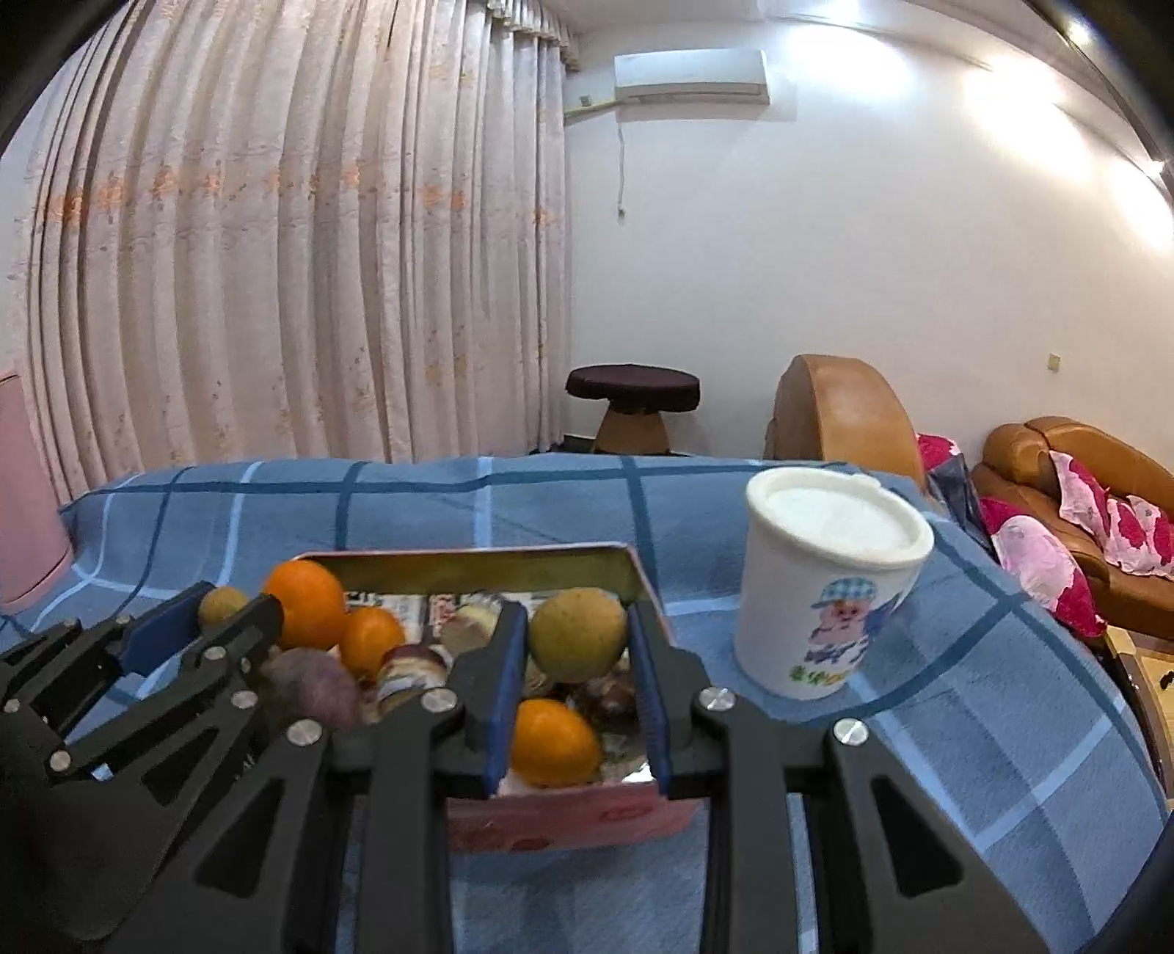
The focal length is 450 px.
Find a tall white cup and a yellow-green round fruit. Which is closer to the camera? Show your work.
Tall white cup: at (837, 548), depth: about 15.2 cm
Yellow-green round fruit: at (577, 630), depth: about 10.8 cm
Comparison: 10.8 < 15.2
Closer: yellow-green round fruit
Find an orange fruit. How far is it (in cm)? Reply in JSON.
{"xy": [556, 750], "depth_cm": 15.0}
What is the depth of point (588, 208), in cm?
211.1
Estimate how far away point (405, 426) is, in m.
1.489
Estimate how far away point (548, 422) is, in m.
2.438
